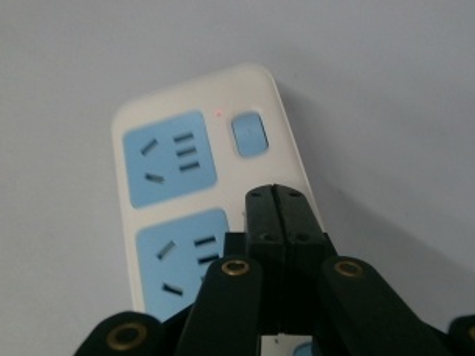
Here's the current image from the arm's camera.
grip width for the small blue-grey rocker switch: 1.1 centimetres
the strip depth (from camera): 12.3 centimetres
